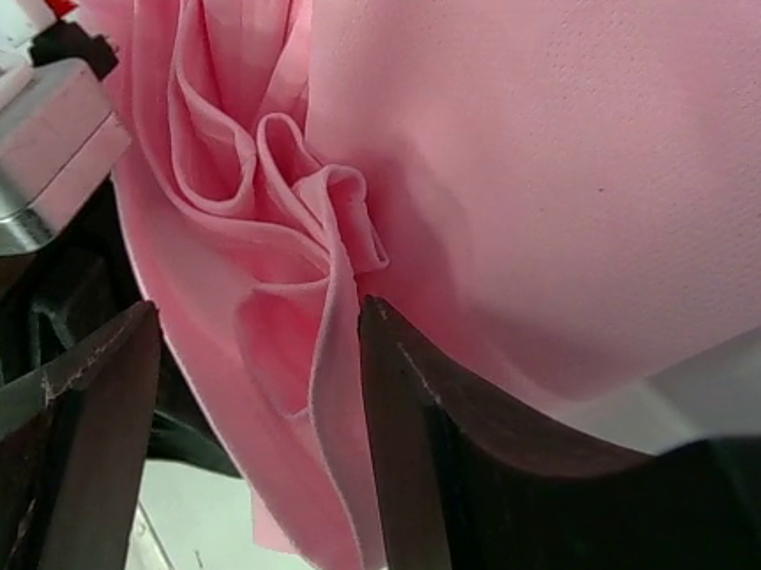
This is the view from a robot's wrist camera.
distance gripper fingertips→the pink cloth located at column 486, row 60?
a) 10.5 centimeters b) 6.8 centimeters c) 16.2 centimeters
b) 6.8 centimeters
